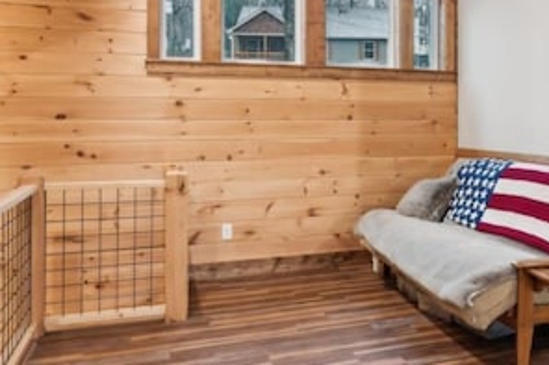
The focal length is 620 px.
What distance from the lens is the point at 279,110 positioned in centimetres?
496

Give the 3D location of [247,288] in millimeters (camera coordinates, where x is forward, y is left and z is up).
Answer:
(4679, 167, -757)

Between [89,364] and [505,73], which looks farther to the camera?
[505,73]

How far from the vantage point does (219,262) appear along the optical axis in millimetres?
4977

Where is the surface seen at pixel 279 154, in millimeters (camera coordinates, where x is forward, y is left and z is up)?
(4993, -54, 226)

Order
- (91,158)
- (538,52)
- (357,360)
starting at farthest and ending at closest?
1. (91,158)
2. (538,52)
3. (357,360)

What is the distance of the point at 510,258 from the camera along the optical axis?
3.04 meters

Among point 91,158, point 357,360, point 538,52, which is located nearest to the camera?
point 357,360

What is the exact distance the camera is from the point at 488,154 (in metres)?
4.72

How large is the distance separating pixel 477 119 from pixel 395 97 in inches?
28.2

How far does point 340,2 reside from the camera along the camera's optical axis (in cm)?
511

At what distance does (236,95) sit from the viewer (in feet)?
16.1

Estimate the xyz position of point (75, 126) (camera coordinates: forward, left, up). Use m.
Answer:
(4.73, 1.37, 0.41)

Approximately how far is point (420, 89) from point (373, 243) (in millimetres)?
1634

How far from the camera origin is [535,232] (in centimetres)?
340

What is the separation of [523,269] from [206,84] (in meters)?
2.86

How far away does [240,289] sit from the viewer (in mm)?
4646

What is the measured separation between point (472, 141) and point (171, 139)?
94.5 inches

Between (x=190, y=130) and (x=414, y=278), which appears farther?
(x=190, y=130)

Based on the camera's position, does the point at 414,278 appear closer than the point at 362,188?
Yes

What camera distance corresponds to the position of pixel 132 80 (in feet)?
15.6

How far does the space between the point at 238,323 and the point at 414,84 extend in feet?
8.23

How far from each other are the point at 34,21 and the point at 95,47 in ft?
1.34
